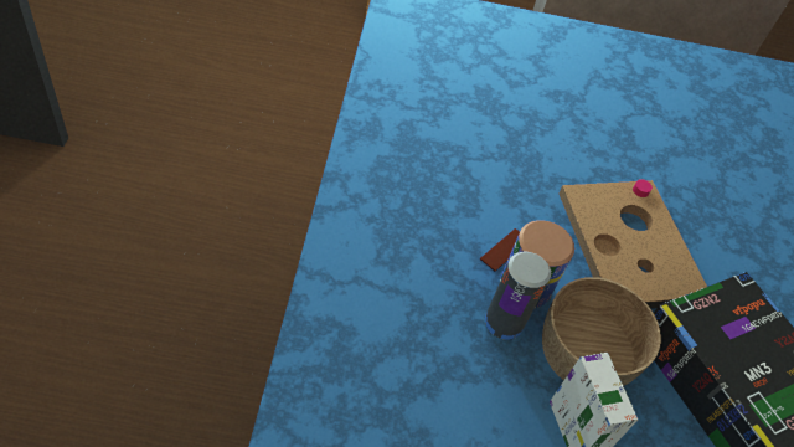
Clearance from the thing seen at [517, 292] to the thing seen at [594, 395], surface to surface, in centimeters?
9.4

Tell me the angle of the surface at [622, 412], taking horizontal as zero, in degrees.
0

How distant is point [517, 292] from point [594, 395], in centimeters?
15.0

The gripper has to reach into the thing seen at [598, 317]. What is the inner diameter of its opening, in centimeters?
13.7

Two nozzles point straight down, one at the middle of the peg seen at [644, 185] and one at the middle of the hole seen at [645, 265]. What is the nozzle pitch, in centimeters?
14.7

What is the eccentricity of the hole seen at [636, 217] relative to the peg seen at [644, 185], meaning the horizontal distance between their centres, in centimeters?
5.9

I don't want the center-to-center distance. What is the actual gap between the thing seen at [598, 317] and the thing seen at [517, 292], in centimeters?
2.0

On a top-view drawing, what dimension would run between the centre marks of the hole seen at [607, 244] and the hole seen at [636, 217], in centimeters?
8.0

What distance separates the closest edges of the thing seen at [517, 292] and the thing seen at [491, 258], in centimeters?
5.8

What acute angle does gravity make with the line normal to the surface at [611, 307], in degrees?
80

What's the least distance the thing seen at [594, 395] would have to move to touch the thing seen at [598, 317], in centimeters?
0.6

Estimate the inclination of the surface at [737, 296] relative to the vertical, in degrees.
90

